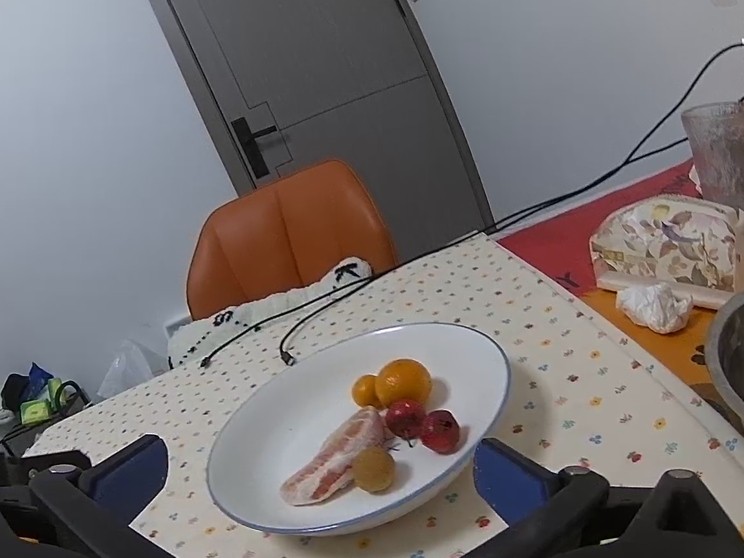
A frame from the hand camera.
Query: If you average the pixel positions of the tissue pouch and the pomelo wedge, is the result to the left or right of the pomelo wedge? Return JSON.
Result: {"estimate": "right"}
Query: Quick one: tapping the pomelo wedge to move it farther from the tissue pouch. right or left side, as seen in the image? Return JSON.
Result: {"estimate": "right"}
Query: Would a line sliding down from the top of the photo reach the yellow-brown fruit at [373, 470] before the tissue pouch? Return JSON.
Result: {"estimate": "no"}
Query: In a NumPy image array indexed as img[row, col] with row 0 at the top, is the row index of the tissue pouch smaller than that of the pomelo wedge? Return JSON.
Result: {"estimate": "yes"}
